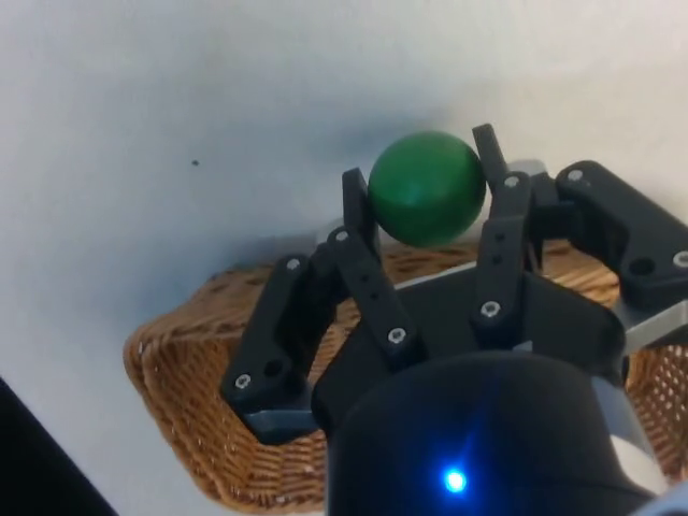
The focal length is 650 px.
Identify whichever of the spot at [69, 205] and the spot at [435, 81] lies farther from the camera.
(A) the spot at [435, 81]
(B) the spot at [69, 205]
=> B
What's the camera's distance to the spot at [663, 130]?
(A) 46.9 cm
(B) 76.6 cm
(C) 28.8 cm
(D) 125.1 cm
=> C
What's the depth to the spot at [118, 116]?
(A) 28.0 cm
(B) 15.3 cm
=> A
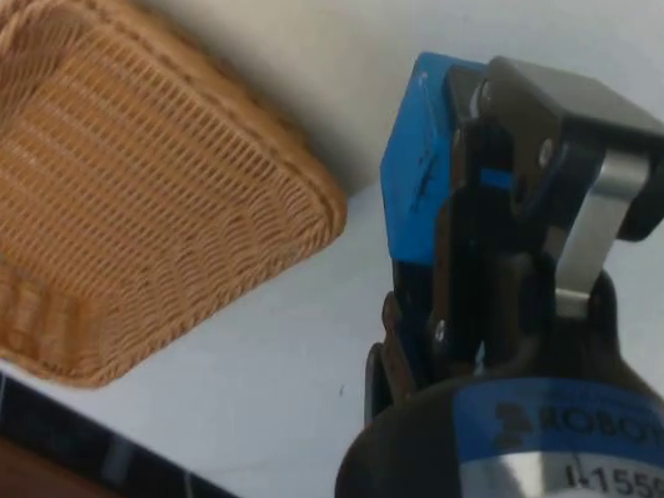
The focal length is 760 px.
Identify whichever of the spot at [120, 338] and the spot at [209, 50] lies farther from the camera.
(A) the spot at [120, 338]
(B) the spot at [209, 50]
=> A
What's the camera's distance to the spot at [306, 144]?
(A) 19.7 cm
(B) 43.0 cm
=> B
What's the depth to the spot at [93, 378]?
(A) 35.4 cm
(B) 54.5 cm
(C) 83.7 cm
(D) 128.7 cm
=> B
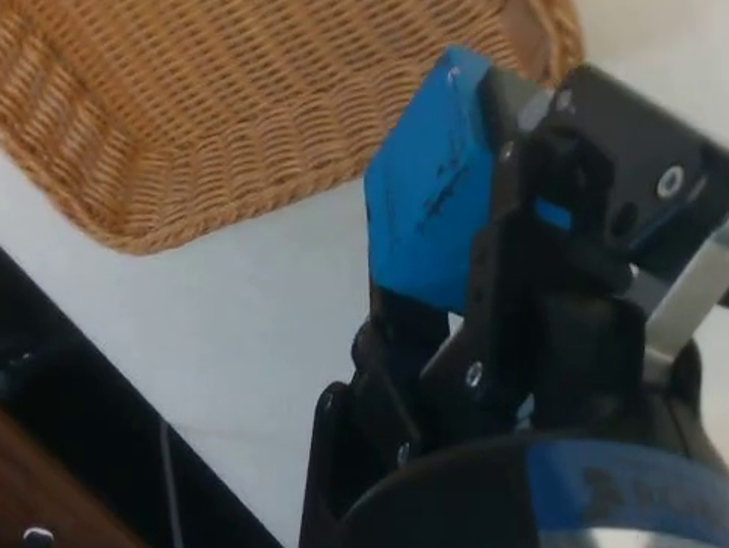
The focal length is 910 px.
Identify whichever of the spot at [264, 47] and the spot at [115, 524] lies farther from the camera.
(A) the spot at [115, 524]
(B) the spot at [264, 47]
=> A
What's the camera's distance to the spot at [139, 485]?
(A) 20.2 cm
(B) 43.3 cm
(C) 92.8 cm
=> C
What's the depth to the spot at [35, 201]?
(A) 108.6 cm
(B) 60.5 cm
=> B
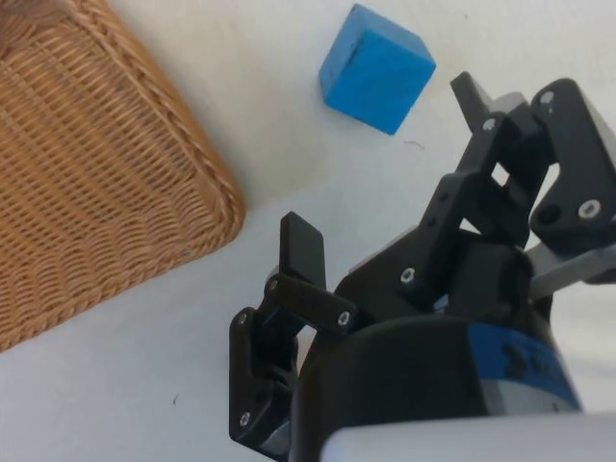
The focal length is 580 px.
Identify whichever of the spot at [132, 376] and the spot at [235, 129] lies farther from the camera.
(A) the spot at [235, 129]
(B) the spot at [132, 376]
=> B
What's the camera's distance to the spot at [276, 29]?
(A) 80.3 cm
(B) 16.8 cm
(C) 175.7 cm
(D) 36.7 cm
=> D
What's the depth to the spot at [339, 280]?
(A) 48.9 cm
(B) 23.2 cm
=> A
